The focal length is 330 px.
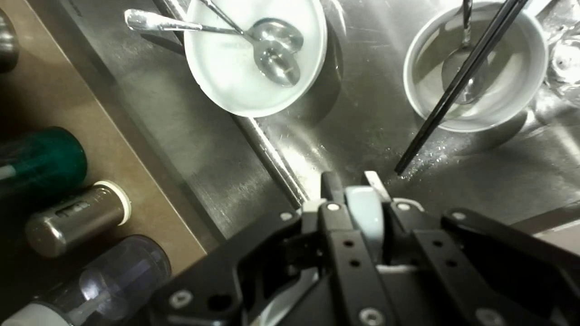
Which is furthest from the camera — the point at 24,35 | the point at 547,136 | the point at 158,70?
the point at 158,70

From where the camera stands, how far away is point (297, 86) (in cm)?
37.3

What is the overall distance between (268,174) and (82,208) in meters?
0.223

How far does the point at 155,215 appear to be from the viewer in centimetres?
31.1

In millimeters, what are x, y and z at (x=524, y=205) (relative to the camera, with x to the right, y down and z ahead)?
(253, 45, 362)

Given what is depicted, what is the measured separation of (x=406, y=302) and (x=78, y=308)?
27.4cm

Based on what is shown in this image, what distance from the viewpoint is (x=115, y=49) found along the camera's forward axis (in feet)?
1.156

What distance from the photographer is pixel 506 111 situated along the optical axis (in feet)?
0.963

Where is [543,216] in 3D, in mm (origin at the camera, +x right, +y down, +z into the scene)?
(162, 34, 215)

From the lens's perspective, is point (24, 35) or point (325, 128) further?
point (325, 128)

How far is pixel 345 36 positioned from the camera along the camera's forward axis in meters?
0.389

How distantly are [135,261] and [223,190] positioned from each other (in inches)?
4.35

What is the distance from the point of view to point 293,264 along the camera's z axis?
4.78 inches

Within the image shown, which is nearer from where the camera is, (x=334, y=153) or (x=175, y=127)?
(x=175, y=127)

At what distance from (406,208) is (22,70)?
0.368 meters

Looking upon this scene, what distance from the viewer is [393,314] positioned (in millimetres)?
70

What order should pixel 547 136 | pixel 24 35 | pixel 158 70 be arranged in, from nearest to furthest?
pixel 24 35
pixel 547 136
pixel 158 70

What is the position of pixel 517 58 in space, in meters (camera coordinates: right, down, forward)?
(0.205, -0.095, 0.302)

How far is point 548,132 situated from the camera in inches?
13.26

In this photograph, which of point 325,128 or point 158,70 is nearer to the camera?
point 158,70

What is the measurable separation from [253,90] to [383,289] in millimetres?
349

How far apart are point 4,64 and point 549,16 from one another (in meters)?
0.513

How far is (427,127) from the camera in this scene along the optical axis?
0.302 meters
